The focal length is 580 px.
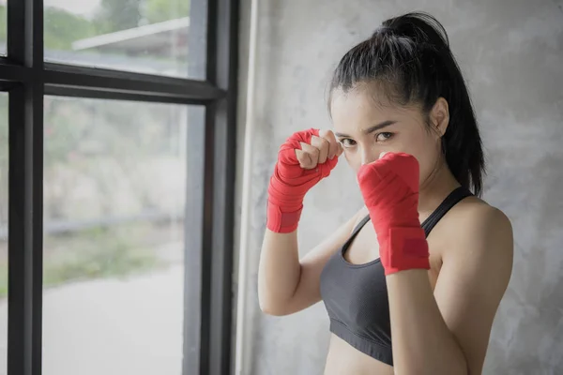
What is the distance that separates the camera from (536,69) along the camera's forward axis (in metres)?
1.48

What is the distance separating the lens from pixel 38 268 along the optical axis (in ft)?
4.75

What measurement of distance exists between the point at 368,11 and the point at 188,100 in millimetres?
665

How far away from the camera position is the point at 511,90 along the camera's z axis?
1.52m

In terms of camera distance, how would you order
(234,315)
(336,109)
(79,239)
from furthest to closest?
(234,315) > (79,239) > (336,109)

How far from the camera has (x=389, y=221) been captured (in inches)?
40.0

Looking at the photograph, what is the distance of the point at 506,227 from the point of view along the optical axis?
1.08 metres

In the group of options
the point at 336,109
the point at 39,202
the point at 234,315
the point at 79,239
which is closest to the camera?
the point at 336,109

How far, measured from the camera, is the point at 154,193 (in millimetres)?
2035

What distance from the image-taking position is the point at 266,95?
2004 millimetres

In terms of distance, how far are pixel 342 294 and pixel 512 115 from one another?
696 millimetres

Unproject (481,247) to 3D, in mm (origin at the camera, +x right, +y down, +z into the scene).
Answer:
(361, 107, 1050)

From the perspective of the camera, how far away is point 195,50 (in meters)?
2.04

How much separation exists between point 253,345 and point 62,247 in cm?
79

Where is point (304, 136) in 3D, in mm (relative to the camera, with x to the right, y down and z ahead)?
(56, -124, 1409)

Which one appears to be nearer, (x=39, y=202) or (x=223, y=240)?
(x=39, y=202)

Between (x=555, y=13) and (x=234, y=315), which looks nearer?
(x=555, y=13)

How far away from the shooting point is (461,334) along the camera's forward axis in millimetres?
1022

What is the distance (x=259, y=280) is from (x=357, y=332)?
0.38 metres

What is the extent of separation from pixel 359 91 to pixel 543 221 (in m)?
0.68

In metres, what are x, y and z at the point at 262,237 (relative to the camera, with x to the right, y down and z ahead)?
(-0.07, 0.18, 2.05)

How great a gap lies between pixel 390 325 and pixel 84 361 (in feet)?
3.85

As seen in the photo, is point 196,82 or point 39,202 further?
point 196,82
